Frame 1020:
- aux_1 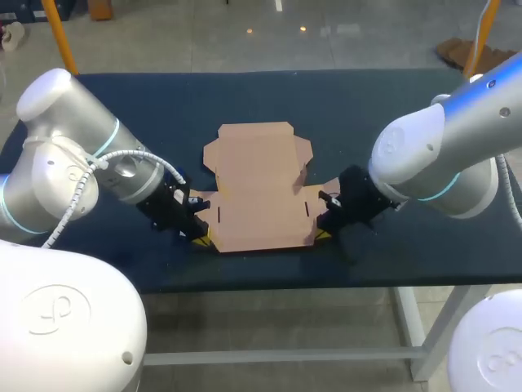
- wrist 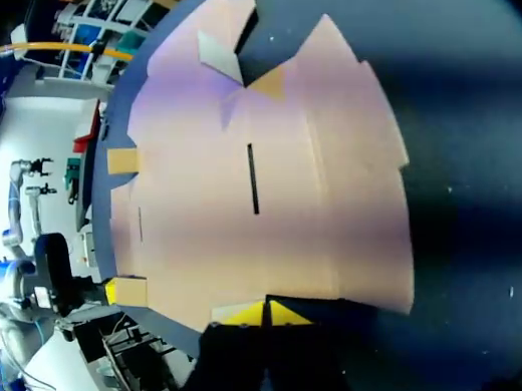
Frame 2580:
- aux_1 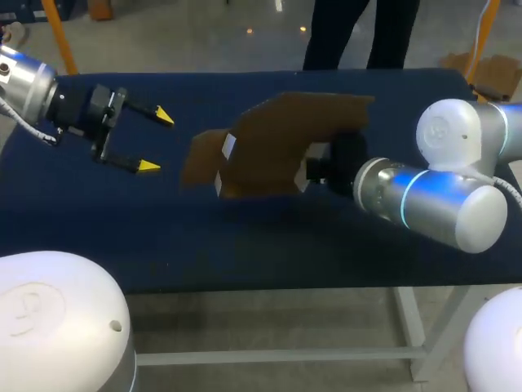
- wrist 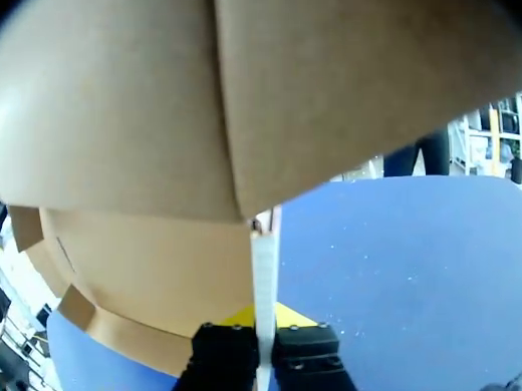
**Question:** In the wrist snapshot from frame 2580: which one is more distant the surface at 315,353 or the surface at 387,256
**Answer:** The surface at 387,256.

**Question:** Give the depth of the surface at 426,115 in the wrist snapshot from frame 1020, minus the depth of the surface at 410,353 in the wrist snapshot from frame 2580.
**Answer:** -1.4 inches.

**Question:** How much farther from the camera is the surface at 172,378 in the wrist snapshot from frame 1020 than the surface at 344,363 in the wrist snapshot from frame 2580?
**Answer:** 66.6 inches.

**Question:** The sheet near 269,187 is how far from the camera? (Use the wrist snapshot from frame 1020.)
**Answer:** Around 4.7 inches.

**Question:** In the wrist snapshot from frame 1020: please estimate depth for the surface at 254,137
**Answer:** Around 5.1 inches.

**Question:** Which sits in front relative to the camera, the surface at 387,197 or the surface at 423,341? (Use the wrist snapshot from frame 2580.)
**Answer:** The surface at 423,341.

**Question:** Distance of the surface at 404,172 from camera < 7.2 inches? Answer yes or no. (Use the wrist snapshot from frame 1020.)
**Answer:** Yes.

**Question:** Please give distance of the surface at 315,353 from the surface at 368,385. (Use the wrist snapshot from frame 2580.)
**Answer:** Around 4.7 inches.

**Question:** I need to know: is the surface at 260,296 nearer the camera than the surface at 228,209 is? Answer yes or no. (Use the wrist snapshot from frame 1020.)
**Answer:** Yes.

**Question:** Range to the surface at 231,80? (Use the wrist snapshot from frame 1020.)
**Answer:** Around 5.9 inches.

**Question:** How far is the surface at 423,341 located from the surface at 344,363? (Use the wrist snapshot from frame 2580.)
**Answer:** Around 3.1 inches.

